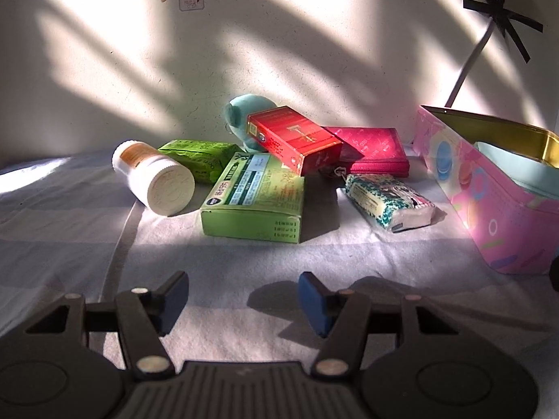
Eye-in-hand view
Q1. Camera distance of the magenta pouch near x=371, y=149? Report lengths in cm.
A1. around 30.9 centimetres

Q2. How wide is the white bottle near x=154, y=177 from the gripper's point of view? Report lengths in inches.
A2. around 1.9 inches

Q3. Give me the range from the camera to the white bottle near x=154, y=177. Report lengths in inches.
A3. around 10.0 inches

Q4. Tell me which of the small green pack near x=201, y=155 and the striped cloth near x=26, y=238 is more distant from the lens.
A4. the small green pack

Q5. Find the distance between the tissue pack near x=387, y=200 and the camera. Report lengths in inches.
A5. around 9.0 inches

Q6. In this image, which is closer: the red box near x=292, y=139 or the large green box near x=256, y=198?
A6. the large green box

